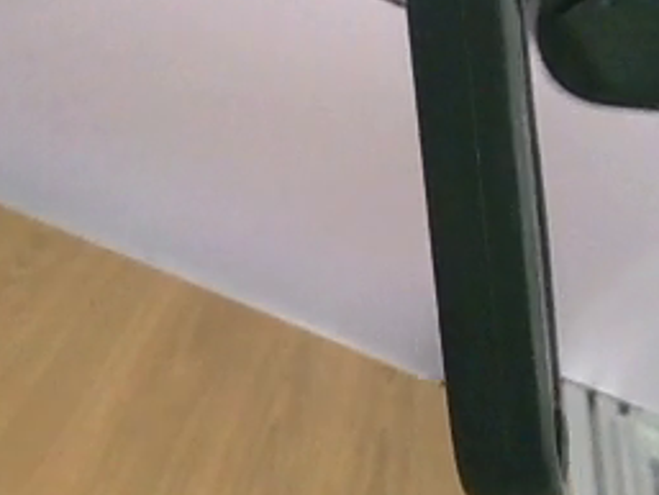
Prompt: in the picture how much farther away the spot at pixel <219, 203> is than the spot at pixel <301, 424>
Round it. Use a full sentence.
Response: Subtracting the depth of the spot at pixel <301, 424> from that of the spot at pixel <219, 203> gives 12 cm.

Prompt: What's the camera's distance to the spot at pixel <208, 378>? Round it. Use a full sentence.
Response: The distance between the lens and the spot at pixel <208, 378> is 68 cm.

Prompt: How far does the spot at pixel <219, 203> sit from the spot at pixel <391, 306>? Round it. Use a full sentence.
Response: From the spot at pixel <391, 306> to the spot at pixel <219, 203> it is 16 cm.

